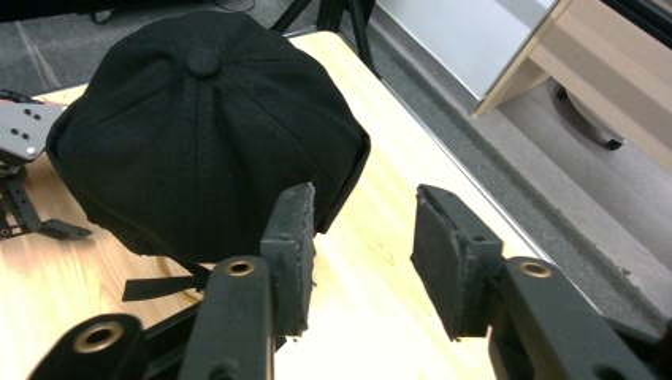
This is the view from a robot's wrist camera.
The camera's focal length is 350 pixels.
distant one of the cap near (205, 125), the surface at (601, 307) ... The surface at (601, 307)
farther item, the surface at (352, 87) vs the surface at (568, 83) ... The surface at (568, 83)
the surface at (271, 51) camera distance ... 194mm
